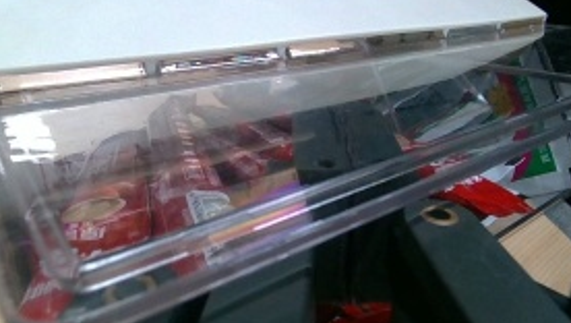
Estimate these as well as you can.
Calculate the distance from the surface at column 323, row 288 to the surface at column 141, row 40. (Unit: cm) about 8.3 cm
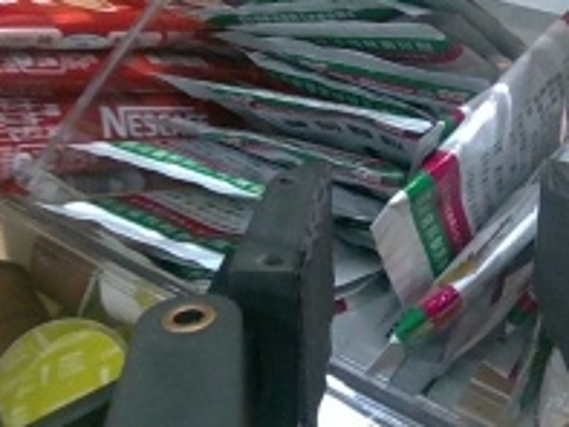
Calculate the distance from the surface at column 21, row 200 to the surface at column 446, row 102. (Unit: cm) about 10.1 cm
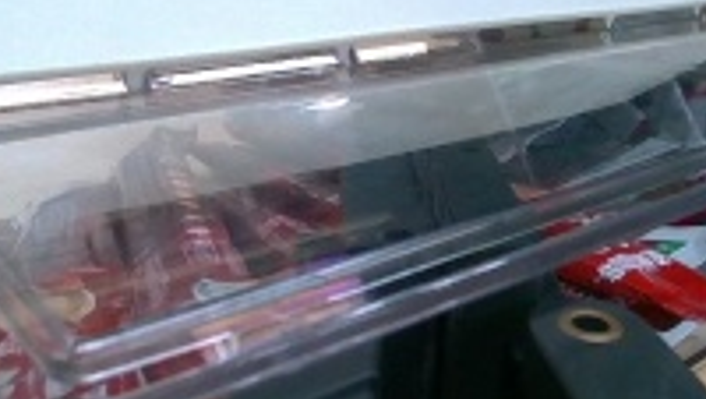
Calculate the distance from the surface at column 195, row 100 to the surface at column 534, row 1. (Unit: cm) about 9.7 cm
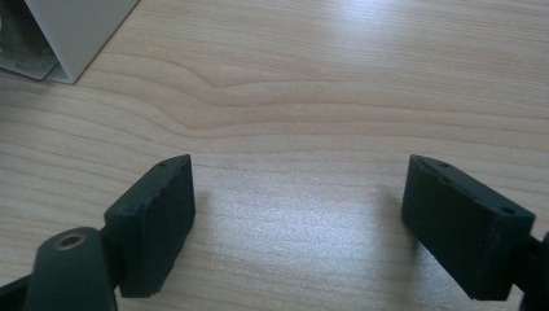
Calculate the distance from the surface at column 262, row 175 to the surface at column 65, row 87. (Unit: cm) about 10.7 cm
